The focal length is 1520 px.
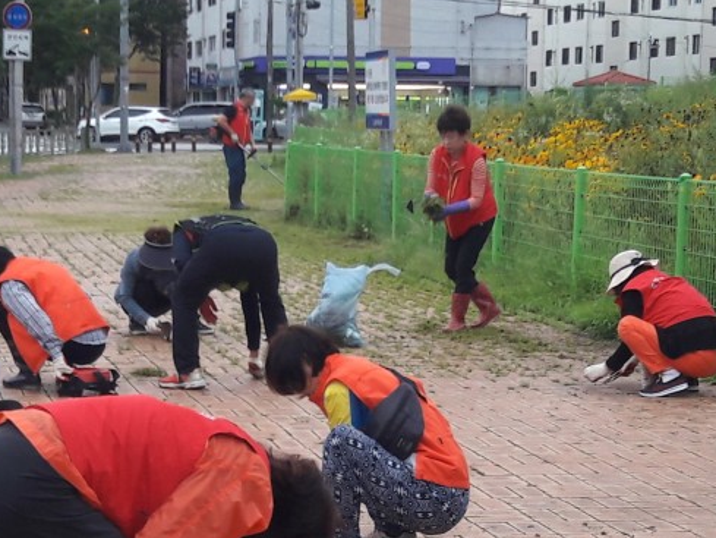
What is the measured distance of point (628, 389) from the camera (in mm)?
9713

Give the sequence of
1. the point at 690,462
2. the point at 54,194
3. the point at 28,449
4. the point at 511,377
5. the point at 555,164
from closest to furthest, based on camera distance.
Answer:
the point at 28,449, the point at 690,462, the point at 511,377, the point at 555,164, the point at 54,194

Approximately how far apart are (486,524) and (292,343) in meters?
1.79

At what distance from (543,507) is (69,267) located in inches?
367

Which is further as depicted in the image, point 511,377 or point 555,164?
point 555,164

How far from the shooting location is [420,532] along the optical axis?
19.1 feet

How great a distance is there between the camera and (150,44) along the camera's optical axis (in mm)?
74386

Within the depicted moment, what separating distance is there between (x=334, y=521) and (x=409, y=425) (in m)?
2.08

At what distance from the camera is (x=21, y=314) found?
801 cm

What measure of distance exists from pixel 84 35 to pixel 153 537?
4402 cm

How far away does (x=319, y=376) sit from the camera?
528cm

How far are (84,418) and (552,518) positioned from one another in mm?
3653

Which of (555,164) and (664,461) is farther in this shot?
(555,164)

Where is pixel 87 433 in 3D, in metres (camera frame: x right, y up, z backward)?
(-0.60, -0.37, -3.35)

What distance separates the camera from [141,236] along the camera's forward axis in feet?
61.8

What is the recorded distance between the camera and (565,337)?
11668mm

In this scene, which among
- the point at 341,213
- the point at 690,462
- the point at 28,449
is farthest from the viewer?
the point at 341,213

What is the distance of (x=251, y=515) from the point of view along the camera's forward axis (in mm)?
3289

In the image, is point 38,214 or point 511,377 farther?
point 38,214

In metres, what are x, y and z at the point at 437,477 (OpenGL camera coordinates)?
(0.29, -0.76, -5.56)

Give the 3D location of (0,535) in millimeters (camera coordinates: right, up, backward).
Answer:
(-794, -593, -3327)

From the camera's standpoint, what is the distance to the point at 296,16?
166 feet

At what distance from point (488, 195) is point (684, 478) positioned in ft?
14.3
